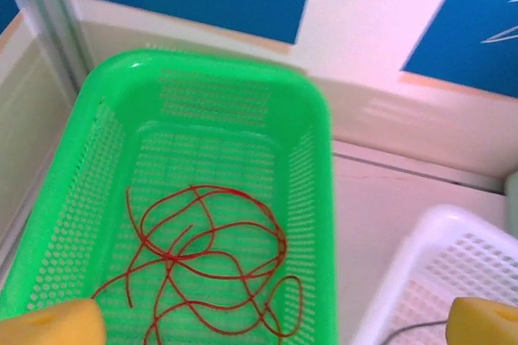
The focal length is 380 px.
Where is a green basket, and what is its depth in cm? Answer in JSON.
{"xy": [318, 129], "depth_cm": 41.3}
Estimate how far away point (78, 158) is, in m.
0.36
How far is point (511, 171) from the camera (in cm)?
53.9
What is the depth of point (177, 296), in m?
0.39
